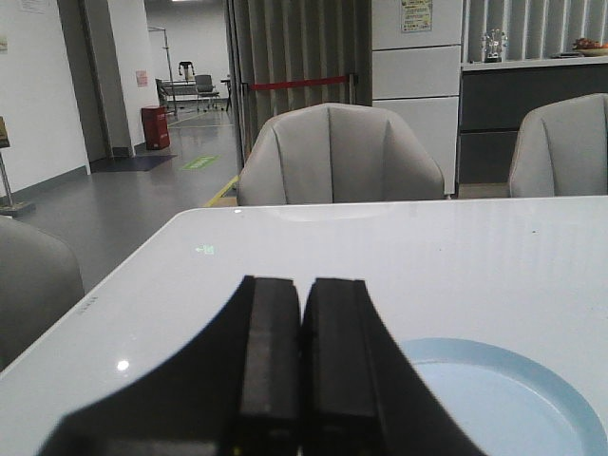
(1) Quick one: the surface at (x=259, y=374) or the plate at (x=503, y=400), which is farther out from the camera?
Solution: the plate at (x=503, y=400)
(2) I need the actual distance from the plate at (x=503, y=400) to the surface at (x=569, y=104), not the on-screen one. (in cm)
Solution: around 88.3 centimeters
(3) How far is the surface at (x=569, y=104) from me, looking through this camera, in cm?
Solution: around 104.7 centimeters
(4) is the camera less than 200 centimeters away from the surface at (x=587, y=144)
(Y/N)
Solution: Y
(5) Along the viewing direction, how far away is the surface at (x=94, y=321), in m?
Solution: around 0.532 meters
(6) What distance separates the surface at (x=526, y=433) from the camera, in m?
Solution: around 0.343 meters
